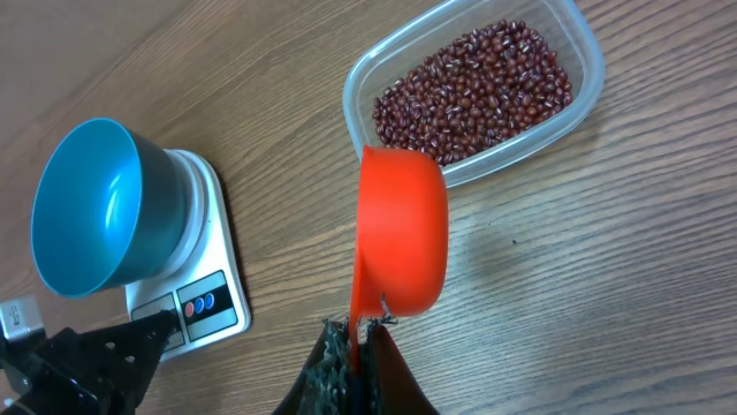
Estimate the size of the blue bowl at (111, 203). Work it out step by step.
Actual size: about 16.4 cm
Opposite edges: (59, 293), (149, 141)
Size in the image = sqrt((149 - 59)^2 + (293 - 141)^2) = 177 px
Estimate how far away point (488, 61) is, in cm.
26.2
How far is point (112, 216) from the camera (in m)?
0.413
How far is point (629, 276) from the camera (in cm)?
24.5
